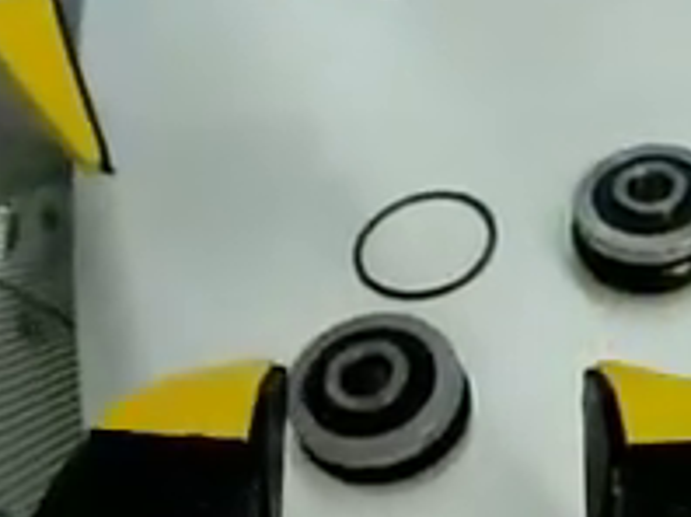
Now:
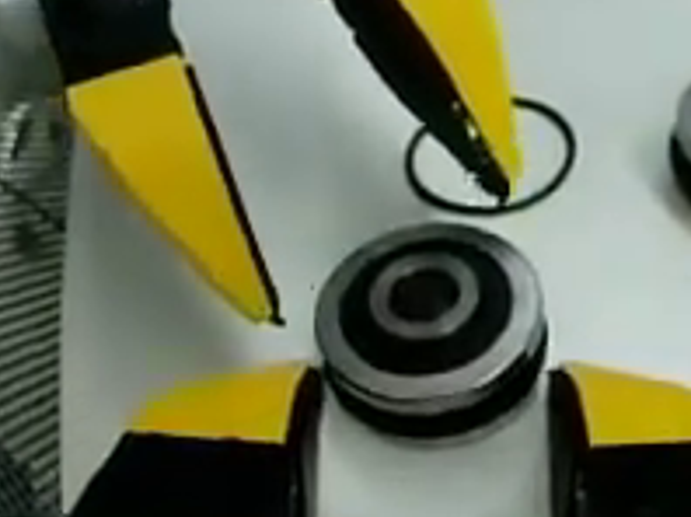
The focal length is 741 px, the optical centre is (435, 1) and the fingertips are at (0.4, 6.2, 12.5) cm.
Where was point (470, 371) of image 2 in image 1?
[406, 431]
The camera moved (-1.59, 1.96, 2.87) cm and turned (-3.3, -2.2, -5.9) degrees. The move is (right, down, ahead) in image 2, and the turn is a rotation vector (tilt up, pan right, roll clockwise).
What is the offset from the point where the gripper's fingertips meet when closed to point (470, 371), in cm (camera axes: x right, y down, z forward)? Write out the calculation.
Same point in image 1: (406, 431)
Lens distortion: too large to triangulate
Depth ≈ 11.3 cm
Right of the camera ≈ 0.6 cm
Down from the camera ≈ 6.2 cm
From the fingertips = (right, down, depth) - fingertips = (0.6, 6.2, 11.3) - (0.4, 6.2, 12.5) = (0.2, 0.0, -1.2) cm
Between the fingers? yes
